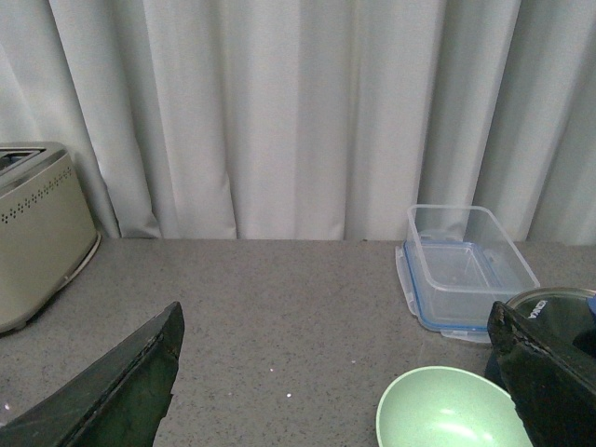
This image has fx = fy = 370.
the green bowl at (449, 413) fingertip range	327 millimeters
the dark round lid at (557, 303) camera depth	373 millimeters
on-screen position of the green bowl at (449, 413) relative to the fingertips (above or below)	below
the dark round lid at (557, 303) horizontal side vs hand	right
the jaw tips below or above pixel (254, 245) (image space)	below
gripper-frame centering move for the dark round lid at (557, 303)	right: 254 millimeters, down: 183 millimeters
